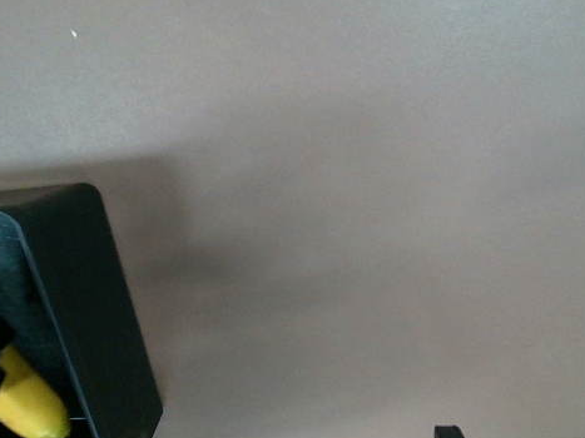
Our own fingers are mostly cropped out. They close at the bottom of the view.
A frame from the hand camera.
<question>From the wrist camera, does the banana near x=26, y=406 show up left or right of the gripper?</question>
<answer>left</answer>
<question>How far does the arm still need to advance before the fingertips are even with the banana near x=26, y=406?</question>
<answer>roughly 185 mm</answer>
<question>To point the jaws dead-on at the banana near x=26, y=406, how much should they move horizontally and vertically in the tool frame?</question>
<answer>left: 206 mm; down: 71 mm</answer>
